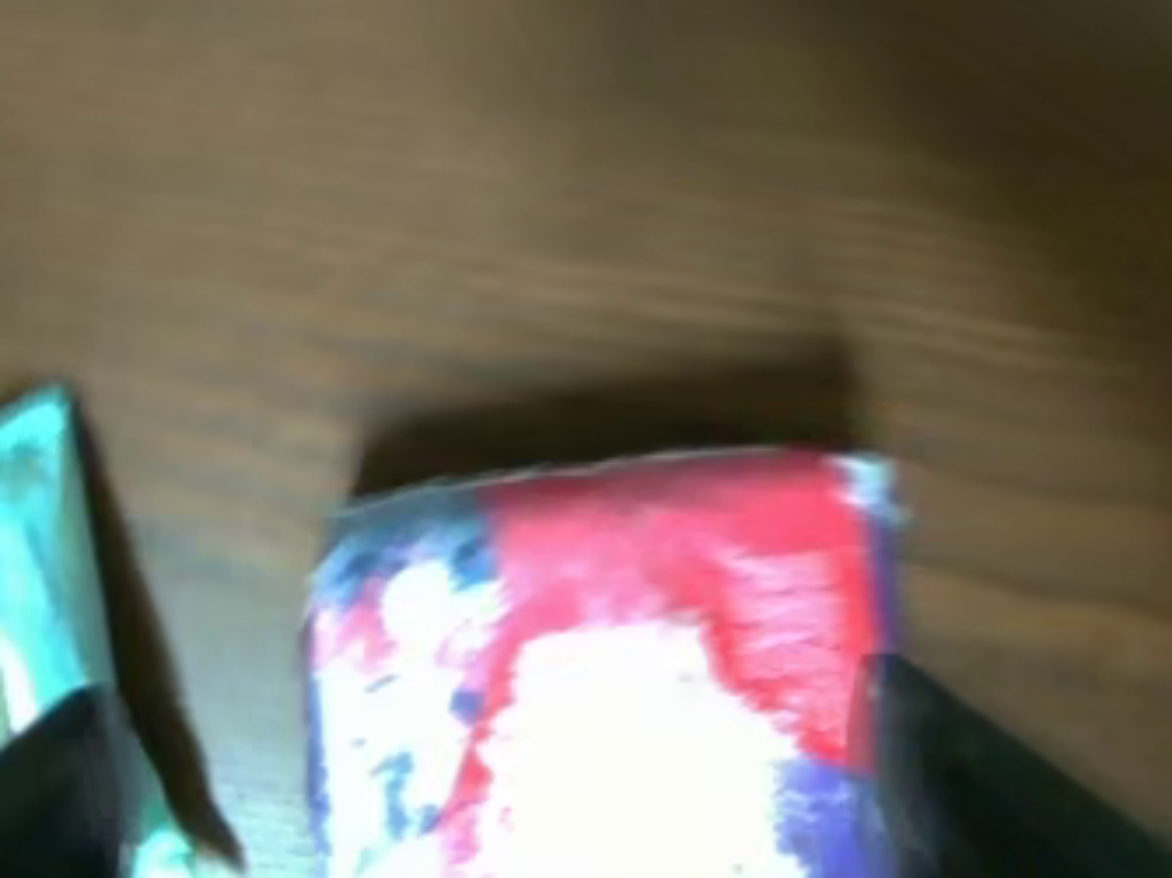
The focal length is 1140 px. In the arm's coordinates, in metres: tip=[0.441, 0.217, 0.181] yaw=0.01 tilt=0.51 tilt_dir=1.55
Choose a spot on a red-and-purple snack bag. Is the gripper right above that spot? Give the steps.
Red-and-purple snack bag: pixel (596, 634)
Spot straight below the gripper: (454, 591)
Offset right in the picture ≈ 0.028 m
Offset up in the picture ≈ -0.008 m
Picture right, in the arm's axes = (cos(yaw), sin(yaw)) = (cos(0.01), sin(0.01)) = (1.000, 0.010)
Picture up, in the arm's axes = (-sin(yaw), cos(yaw)) = (-0.010, 1.000)
Move = offset right · picture right + offset up · picture up = 0.028 · (1.000, 0.010) + (-0.008) · (-0.010, 1.000) = (0.028, -0.008) m
New position = tip + move = (0.441, 0.217) + (0.028, -0.008) = (0.469, 0.209) m
Length of the move = √(0.028² + (-0.008)²) = 0.029 m
Lined up (within 0.02 m)? 0.029 ≥ 0.02, so no
